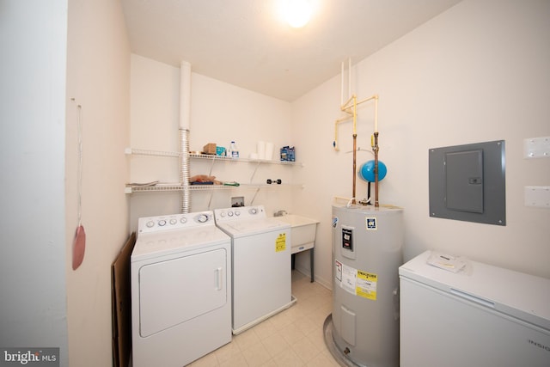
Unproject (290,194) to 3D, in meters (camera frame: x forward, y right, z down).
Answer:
(2.99, 0.26, 0.19)

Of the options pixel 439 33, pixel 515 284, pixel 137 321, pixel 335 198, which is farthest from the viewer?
pixel 335 198

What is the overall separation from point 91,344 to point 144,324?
49cm

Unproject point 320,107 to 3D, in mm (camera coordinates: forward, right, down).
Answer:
(2459, 653, -1075)

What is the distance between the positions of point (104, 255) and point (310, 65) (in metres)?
2.53

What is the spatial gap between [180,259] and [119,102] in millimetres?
1321

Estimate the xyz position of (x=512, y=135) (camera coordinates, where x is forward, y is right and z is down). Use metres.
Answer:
(1.12, 1.54, -0.31)

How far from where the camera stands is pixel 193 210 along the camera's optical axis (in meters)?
2.15

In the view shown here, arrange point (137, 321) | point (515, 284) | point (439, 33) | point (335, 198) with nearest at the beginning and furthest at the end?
1. point (515, 284)
2. point (137, 321)
3. point (439, 33)
4. point (335, 198)

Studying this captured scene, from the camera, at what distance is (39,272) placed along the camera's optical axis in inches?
22.6

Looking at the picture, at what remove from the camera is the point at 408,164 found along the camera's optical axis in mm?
1594

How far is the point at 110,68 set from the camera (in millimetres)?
1119

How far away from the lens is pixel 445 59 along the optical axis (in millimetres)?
1385

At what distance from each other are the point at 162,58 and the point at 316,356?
10.7 feet

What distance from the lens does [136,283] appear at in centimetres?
117

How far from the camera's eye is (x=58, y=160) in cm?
59

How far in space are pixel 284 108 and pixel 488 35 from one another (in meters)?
2.20

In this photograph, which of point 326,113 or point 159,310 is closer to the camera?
point 159,310

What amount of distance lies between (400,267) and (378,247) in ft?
0.57

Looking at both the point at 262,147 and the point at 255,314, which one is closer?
the point at 255,314

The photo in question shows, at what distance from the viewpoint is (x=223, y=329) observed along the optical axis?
4.89ft

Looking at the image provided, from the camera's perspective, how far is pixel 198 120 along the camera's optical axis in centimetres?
220

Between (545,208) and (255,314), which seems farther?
(255,314)
